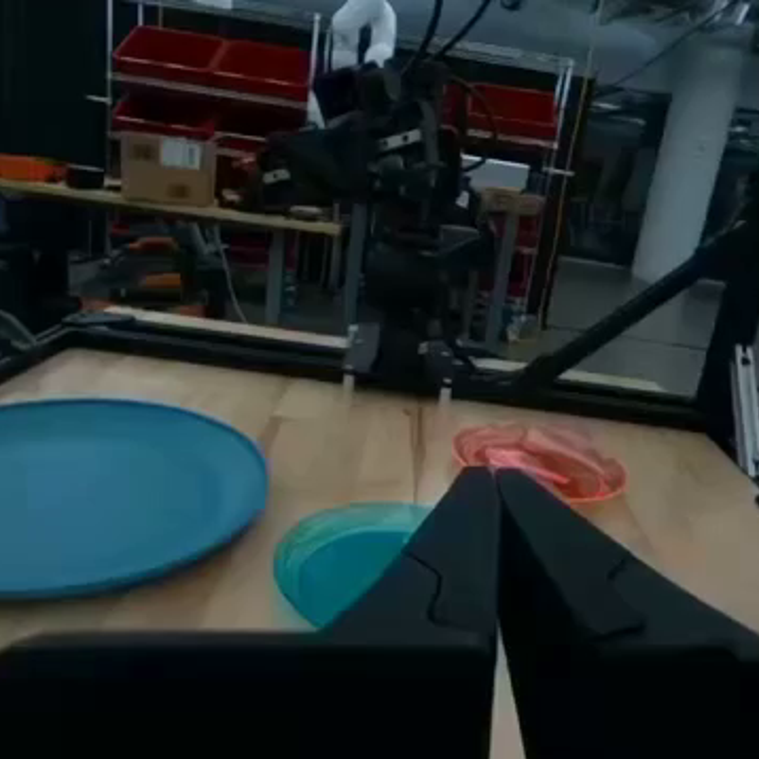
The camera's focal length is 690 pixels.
Query: What is the forward (approach-axis) distance from the jaw tips to the cyan plate @ (350, 556) (metres)? Tell me briefly.
Result: The cyan plate @ (350, 556): 0.280 m.
Query: The cyan plate @ (350, 556), relative to the gripper: left side or right side? Tell me briefly.
Result: My answer: left.
Query: On the wrist camera, does the arm need to shift up or down to be pointed dead at the cyan plate @ (350, 556)? Tell me briefly.
Result: It's down.
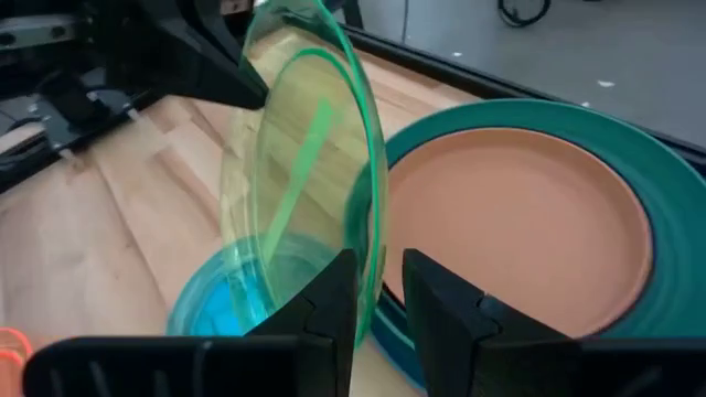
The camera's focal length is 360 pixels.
Query: What is the forward (approach-axis) distance from the jaw tips to the cyan plate @ (221, 303) (metres)? Tell me briefly.
Result: The cyan plate @ (221, 303): 0.171 m.
Query: The cyan plate @ (221, 303), relative to the gripper: left side or right side? Tell me briefly.
Result: My answer: left.
Query: On the wrist camera, does the arm need to shift up or down to be pointed dead at the cyan plate @ (221, 303)? Tell me briefly.
Result: It's down.
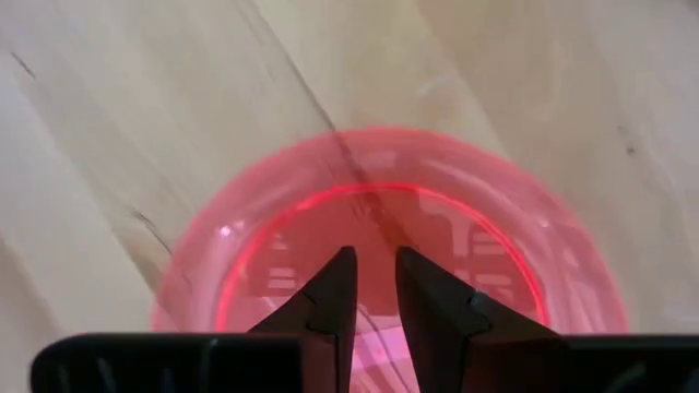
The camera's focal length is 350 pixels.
Query: What is the forward (approach-axis) distance from the jaw tips to the pink-red plate @ (437, 219) (metres)? Tell me briefly.
Result: The pink-red plate @ (437, 219): 0.027 m.
Query: The pink-red plate @ (437, 219), relative to the gripper: left side or right side? Tell me briefly.
Result: My answer: right.
